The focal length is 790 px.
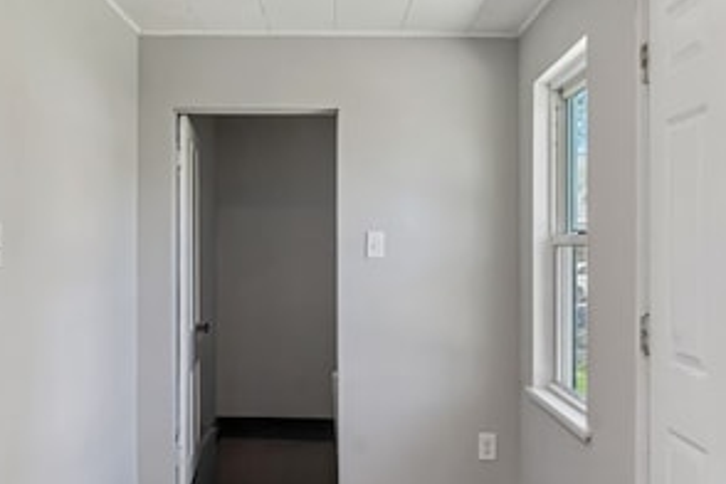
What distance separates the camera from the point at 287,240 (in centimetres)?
620

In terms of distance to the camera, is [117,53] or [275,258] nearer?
[117,53]

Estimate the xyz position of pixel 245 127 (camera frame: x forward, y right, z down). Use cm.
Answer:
(617, -93, -90)

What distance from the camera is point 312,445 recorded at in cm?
573

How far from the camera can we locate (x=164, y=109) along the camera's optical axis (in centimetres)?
381

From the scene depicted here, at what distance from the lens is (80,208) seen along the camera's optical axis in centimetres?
297

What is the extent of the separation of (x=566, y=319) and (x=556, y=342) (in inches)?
5.6

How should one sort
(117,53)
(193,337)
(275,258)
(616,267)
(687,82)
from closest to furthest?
(687,82)
(616,267)
(117,53)
(193,337)
(275,258)

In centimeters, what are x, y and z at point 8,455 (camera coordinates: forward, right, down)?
(228, -104, 63)

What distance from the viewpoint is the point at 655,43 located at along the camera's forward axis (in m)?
2.21

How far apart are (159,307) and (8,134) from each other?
1.67m

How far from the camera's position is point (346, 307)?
3.86 meters

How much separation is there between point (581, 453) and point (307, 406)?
3614mm

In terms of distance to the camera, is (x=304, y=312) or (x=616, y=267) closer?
(x=616, y=267)

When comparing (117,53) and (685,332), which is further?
(117,53)

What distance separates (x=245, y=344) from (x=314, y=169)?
4.85 feet

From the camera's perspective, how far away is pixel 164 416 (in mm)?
3820

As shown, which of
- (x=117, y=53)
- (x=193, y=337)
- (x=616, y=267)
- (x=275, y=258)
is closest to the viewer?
(x=616, y=267)

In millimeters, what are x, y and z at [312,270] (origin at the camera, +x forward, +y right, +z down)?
(6213, -408, 222)

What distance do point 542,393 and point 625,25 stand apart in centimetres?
170

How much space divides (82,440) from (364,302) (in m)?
1.46

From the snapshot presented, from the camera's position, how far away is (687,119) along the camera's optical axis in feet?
6.60

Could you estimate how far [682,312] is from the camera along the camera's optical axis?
2.04m
